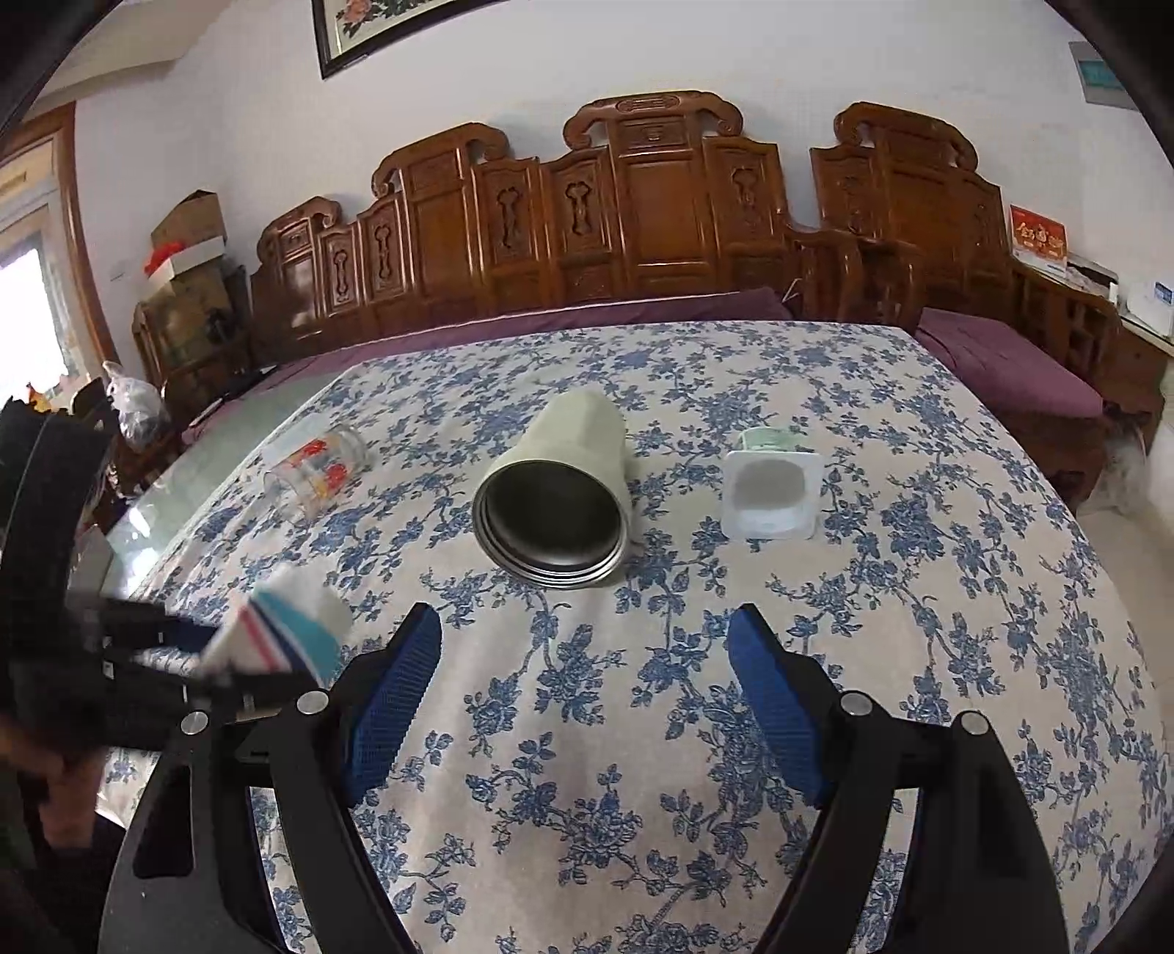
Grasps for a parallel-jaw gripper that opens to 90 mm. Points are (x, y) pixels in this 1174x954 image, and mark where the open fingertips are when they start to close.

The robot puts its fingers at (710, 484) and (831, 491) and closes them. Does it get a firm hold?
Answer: Yes

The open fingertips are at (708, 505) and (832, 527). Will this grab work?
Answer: No

